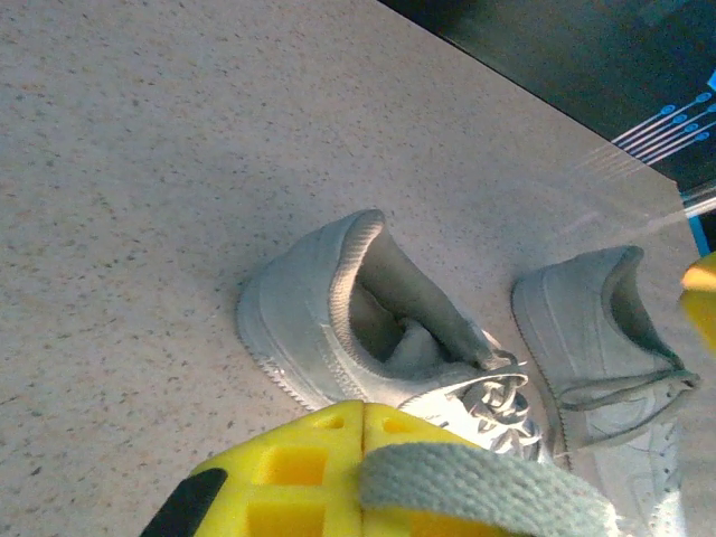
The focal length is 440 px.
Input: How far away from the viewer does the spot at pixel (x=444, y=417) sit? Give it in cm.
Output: 23.1 centimetres
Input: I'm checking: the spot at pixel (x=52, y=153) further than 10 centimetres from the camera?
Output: yes
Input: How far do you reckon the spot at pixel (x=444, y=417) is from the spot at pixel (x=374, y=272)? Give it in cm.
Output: 8.7 centimetres
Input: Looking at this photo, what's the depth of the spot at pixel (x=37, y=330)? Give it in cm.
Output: 21.9 centimetres
